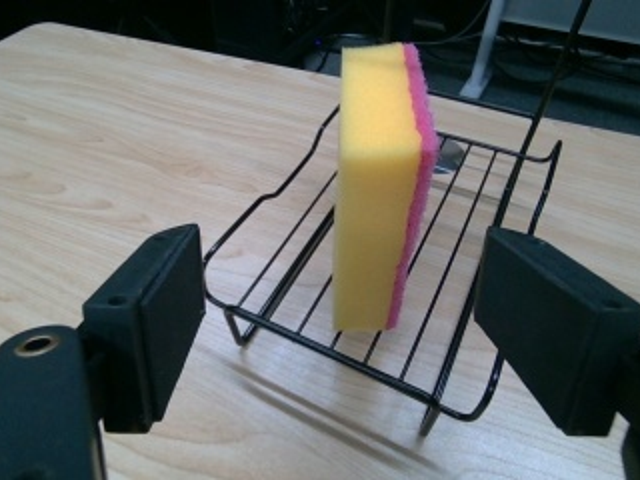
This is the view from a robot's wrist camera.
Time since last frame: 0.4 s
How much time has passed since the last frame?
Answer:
0.4 s
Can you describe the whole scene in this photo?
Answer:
A yellow sponge with a pink scrubbing side stands upright on a black wire rack, which sits on a light wood-grain table. Two dark gripper fingers reach in from the left and right edges. The background beyond the table is dark, with some cables and a pale metal leg visible.
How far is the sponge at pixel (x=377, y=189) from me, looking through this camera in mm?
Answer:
141 millimetres from the camera.
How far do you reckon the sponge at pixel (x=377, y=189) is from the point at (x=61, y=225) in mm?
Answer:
It comes to 272 millimetres.
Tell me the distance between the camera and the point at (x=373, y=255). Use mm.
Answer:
Roughly 166 millimetres.
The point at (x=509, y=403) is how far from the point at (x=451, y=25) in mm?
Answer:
They're about 1833 millimetres apart.
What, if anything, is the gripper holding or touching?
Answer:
The gripper is open and isn't holding anything.
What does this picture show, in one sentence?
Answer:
A robot gripper is open in front of a yellow and pink sponge standing on a black wire rack on a wooden table.
